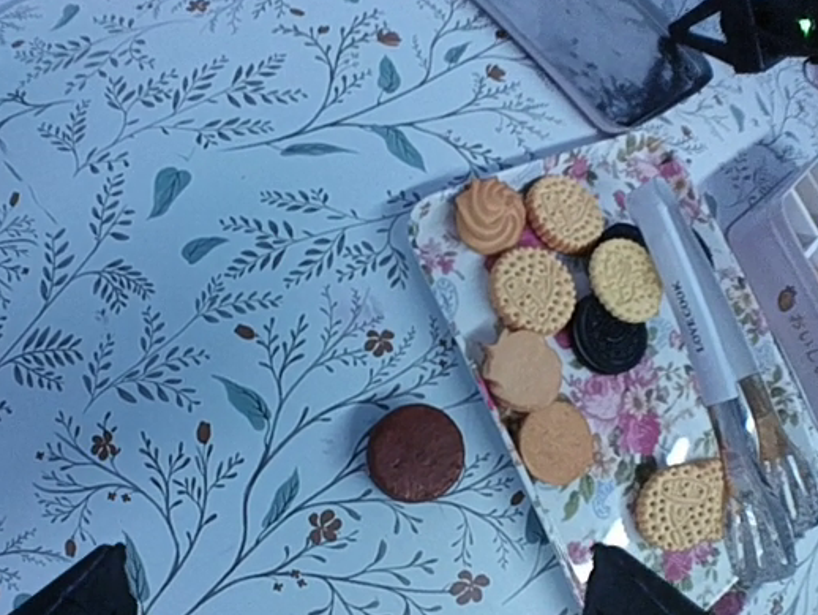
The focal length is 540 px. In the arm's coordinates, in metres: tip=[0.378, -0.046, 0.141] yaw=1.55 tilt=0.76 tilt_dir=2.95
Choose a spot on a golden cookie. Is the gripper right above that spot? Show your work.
Golden cookie: pixel (531, 285)
Going straight down, the gripper lands at: (306, 520)
Gap right in the picture ≈ 0.110 m
Gap up in the picture ≈ 0.112 m
Picture right, in the arm's axes = (cos(yaw), sin(yaw)) = (cos(1.55), sin(1.55)) = (0.021, 1.000)
Picture up, in the arm's axes = (-sin(yaw), cos(yaw)) = (-1.000, 0.021)
Move = gap right * picture right + gap up * picture up = 0.110 * (0.021, 1.000) + 0.112 * (-1.000, 0.021) = (-0.110, 0.112) m
New position = tip + move = (0.378, -0.046) + (-0.110, 0.112) = (0.268, 0.066) m
Length of the move = sqrt((-0.110)^2 + 0.112^2) = 0.157 m
Lined up (within 0.02 m)? 0.157 >= 0.02, so no
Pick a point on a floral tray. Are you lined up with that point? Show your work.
Floral tray: pixel (648, 416)
Going straight down, the gripper lands at: (306, 520)
Gap right in the picture ≈ 0.186 m
Gap up in the picture ≈ 0.045 m
Picture right, in the arm's axes = (cos(yaw), sin(yaw)) = (cos(1.55), sin(1.55)) = (0.021, 1.000)
Picture up, in the arm's axes = (-sin(yaw), cos(yaw)) = (-1.000, 0.021)
Move = gap right * picture right + gap up * picture up = 0.186 * (0.021, 1.000) + 0.045 * (-1.000, 0.021) = (-0.041, 0.187) m
New position = tip + move = (0.378, -0.046) + (-0.041, 0.187) = (0.337, 0.141) m
Length of the move = sqrt((-0.041)^2 + 0.187^2) = 0.191 m
Lined up (within 0.02 m)? 0.191 >= 0.02, so no
